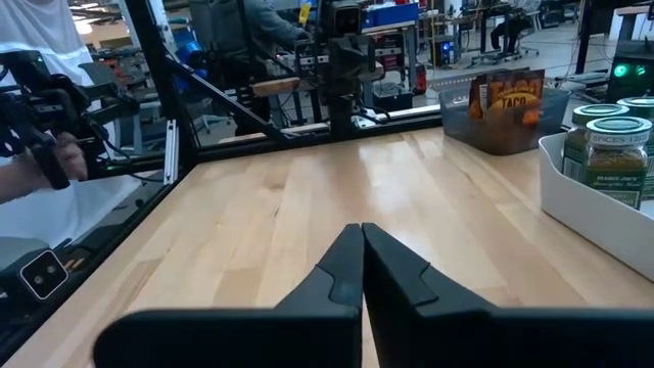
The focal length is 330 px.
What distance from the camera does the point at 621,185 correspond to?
0.971ft

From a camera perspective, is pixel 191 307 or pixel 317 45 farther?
pixel 317 45

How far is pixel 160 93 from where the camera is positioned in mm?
699

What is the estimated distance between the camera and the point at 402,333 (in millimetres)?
66

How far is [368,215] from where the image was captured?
0.436m

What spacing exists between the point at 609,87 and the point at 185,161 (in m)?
3.878

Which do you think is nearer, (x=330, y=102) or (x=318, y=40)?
(x=318, y=40)

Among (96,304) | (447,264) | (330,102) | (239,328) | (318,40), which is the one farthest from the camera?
(330,102)

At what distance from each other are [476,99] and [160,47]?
61.4 cm

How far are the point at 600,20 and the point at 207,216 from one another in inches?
181.45

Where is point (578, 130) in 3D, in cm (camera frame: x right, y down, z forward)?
(26.9, -5.6, 34.8)

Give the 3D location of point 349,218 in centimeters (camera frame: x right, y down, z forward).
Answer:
(3.1, 4.6, 43.8)

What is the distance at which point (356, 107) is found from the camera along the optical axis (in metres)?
0.758

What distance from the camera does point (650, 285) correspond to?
267 mm

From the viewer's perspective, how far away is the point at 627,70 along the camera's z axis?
2.886 m

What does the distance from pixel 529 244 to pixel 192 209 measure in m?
0.477

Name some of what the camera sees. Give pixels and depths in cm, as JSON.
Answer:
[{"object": "reddish-brown seasoning packets", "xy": [508, 94], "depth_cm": 51.2}]

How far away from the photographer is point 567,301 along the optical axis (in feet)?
0.870
